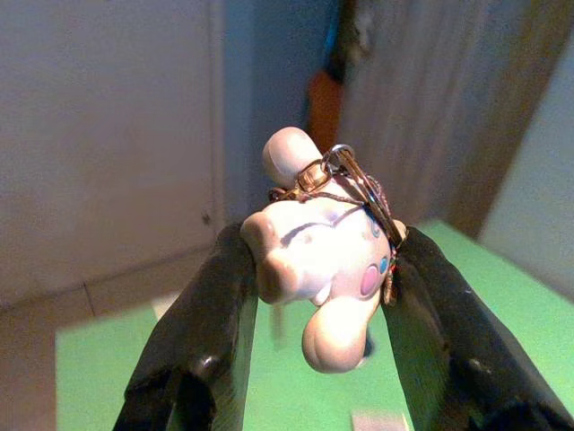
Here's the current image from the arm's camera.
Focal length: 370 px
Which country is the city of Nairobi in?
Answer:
Kenya
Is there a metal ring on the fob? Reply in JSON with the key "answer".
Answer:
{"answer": "yes"}
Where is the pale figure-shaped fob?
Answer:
It is between the two gripper fingers, above the green surface.
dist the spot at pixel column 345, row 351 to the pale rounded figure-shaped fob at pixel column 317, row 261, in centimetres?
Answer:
2.0
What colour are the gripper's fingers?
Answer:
Black
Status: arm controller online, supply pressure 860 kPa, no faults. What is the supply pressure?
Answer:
860 kPa
